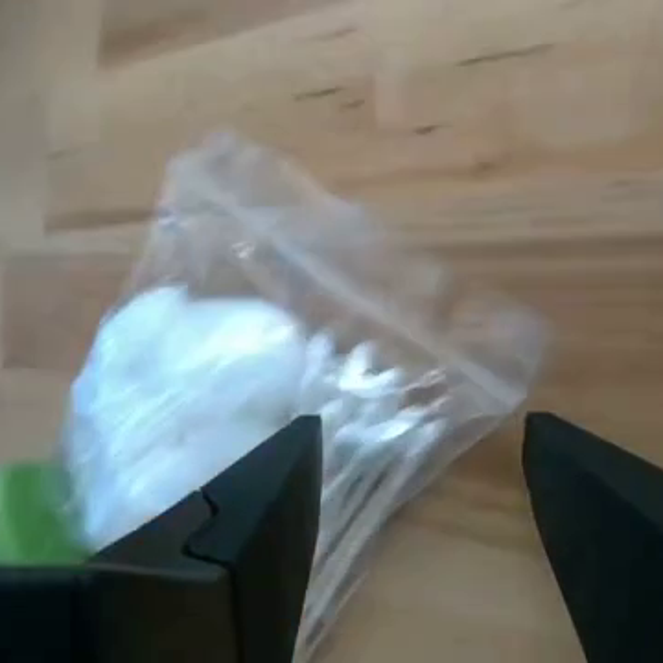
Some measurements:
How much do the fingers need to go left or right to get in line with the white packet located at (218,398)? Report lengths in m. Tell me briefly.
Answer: About 0.048m to the left.
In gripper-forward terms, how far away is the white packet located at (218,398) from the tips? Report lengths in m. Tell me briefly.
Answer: 0.029m along the approach axis.
